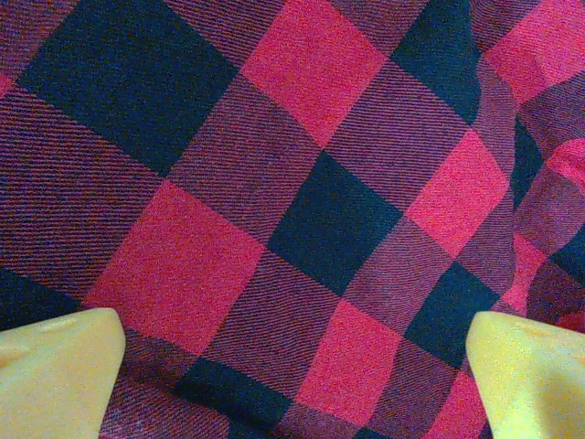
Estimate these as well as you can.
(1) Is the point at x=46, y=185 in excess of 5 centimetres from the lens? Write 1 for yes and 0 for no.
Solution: 1
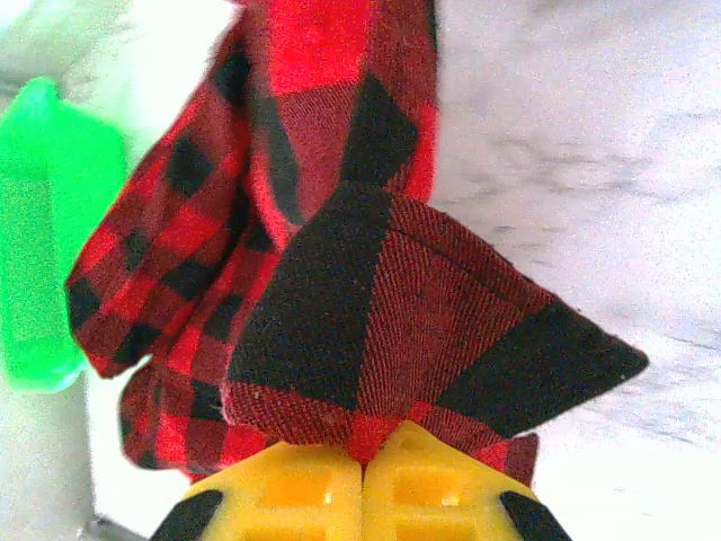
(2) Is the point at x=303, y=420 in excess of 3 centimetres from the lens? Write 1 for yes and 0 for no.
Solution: 1
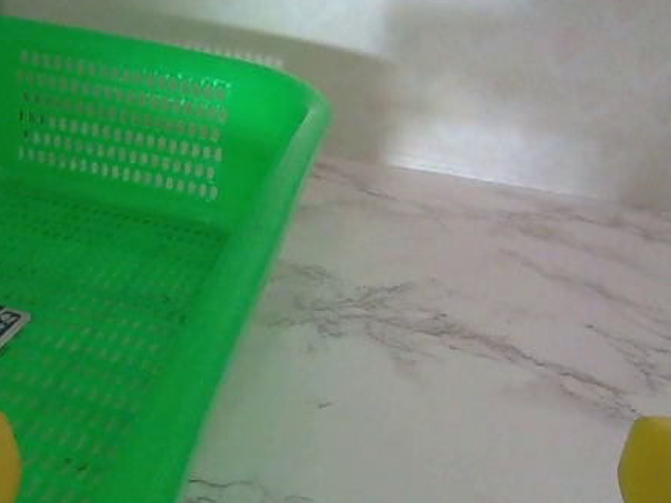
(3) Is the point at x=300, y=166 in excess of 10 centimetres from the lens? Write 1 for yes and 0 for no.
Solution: 1
